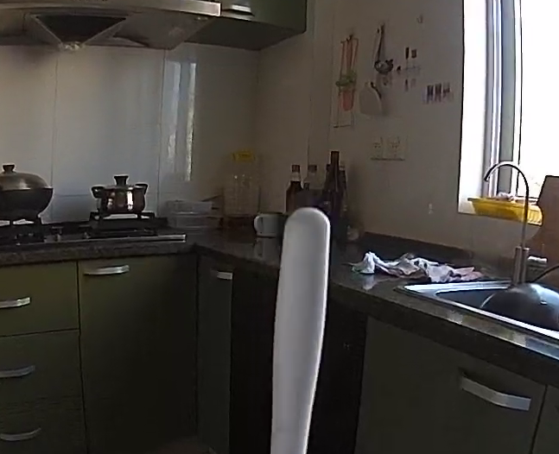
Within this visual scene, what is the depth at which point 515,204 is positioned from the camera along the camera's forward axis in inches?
51.82

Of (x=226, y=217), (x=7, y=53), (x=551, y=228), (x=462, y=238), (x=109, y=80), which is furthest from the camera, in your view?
(x=226, y=217)

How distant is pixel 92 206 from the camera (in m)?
2.093

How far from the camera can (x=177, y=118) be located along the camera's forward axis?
7.410 feet

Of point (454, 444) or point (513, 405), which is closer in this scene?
point (513, 405)

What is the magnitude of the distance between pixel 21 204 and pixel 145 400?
31.45 inches

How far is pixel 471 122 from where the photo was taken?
150.4 cm

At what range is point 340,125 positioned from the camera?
1978 millimetres

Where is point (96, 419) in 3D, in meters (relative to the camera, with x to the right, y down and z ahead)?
(-0.624, 0.625, 1.627)

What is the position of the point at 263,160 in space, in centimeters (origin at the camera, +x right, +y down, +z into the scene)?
(-6.7, -29.2, 232.6)

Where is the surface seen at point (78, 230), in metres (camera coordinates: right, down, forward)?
(-0.724, -0.012, 1.834)

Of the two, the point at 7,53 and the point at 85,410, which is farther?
the point at 7,53

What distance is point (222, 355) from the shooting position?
1.589m

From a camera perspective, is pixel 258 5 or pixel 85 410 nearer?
pixel 85 410

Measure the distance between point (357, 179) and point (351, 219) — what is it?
0.490 ft

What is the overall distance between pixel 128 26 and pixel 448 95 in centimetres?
117.1

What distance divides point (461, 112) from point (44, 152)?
5.051 ft

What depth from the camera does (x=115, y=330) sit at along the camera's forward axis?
163.4 cm

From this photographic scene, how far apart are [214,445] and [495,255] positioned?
1.106 meters

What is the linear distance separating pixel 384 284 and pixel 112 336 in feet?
3.184

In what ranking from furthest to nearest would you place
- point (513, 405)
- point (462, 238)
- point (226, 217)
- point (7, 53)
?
point (226, 217) > point (7, 53) > point (462, 238) > point (513, 405)

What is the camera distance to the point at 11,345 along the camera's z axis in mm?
1469

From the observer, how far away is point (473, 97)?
1.502 m
